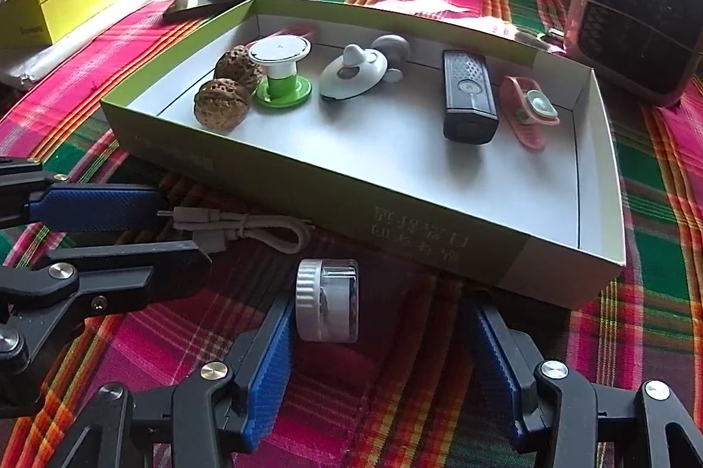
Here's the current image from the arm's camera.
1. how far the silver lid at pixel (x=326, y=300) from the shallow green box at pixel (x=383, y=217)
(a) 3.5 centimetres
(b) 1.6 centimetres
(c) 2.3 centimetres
(a) 3.5 centimetres
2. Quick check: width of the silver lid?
1.8 centimetres.
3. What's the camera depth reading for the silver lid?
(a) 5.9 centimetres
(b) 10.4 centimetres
(b) 10.4 centimetres
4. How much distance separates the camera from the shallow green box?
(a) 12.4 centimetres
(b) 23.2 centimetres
(a) 12.4 centimetres
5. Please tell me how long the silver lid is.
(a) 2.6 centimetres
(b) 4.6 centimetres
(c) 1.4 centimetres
(a) 2.6 centimetres
